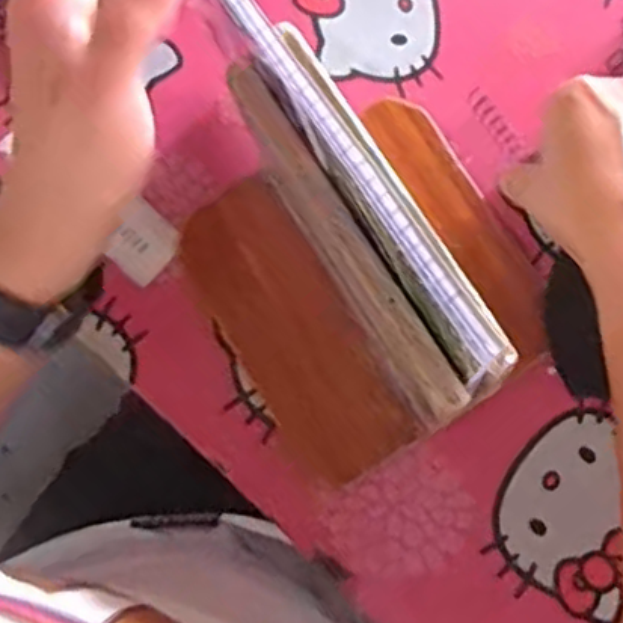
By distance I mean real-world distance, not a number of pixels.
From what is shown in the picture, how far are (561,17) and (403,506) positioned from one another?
0.826ft

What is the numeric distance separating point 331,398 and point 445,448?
0.056 m

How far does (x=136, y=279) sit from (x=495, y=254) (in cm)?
17.1

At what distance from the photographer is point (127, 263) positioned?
43.2 cm

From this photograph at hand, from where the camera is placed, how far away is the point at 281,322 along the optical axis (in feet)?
1.375

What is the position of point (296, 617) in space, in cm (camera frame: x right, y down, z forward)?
(-0.5, 13.1, 39.9)

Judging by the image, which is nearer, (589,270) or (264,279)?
(589,270)

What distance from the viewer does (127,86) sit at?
0.266 meters

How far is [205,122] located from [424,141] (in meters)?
0.109

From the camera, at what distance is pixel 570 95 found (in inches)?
13.21

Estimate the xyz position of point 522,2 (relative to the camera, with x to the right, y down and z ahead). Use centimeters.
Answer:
(10.8, -15.9, 42.9)

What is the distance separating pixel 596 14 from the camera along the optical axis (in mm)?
422

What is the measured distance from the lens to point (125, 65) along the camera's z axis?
10.30 inches

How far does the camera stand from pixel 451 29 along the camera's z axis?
43.2 centimetres

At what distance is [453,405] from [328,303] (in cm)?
13.4

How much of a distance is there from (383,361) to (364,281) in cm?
10.6

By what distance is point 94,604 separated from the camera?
0.291 metres

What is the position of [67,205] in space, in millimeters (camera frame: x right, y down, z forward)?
(-77, -34, 290)

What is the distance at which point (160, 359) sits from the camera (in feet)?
1.399
